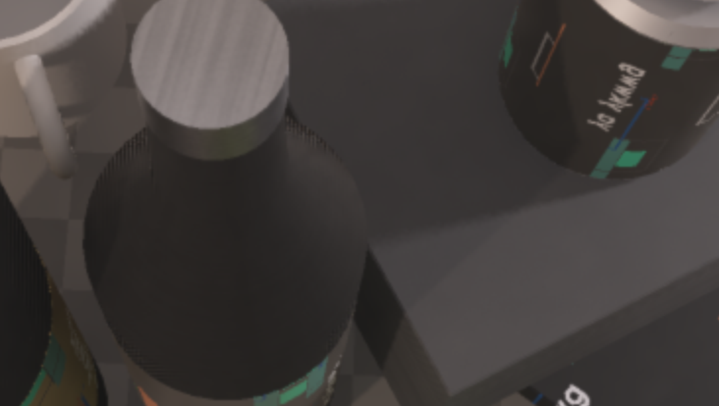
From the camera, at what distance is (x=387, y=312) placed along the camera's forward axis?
0.48m

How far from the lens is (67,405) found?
17.78 inches

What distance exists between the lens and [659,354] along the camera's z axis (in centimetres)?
55.6

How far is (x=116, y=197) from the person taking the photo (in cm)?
35.6

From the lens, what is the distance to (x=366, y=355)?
0.56 meters

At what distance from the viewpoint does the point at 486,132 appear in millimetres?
482

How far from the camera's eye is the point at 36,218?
0.57 m

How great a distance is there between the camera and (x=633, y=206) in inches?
18.77

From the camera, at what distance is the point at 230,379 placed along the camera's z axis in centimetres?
37.8
